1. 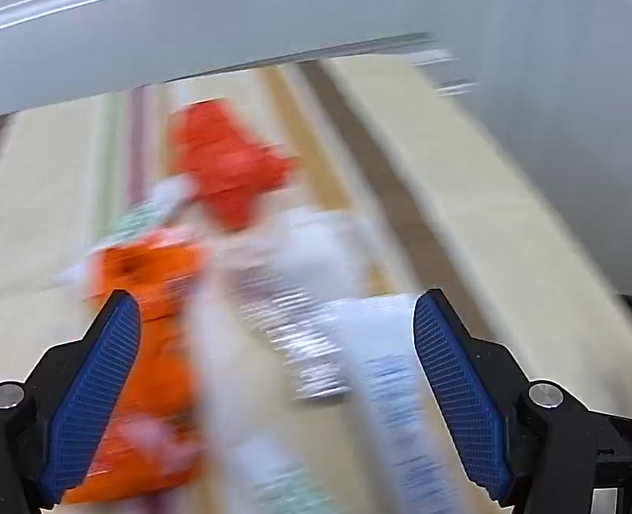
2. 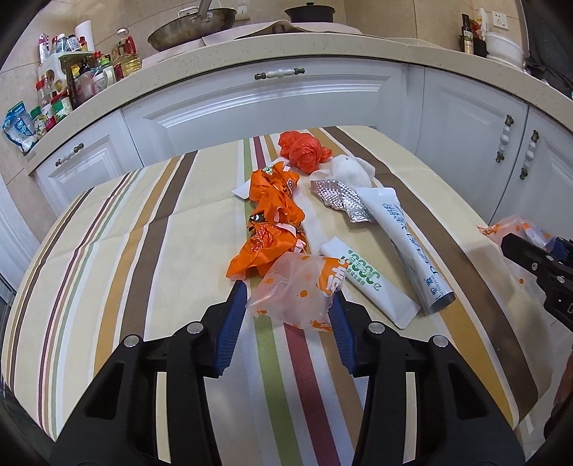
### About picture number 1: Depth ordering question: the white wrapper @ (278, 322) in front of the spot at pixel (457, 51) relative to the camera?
yes

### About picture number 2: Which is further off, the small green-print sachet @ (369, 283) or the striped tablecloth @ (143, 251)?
That would be the striped tablecloth.

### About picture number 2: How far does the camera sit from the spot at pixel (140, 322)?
Around 14.4 cm.

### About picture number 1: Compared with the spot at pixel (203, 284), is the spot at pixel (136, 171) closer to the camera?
no

